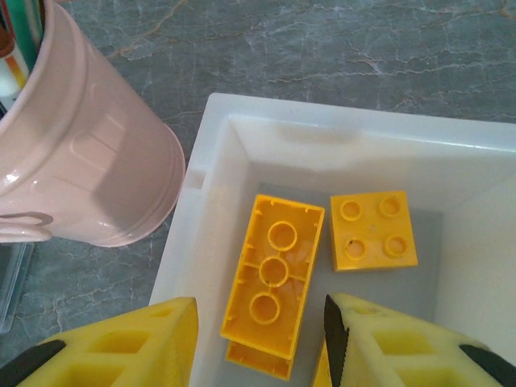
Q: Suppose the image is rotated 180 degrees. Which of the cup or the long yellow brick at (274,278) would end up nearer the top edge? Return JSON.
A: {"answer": "the long yellow brick"}
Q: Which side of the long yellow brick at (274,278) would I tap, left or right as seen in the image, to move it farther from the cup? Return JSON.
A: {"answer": "left"}
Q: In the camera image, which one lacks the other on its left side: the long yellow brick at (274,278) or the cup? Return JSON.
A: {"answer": "the cup"}
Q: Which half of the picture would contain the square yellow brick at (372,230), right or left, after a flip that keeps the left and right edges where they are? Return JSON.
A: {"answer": "right"}
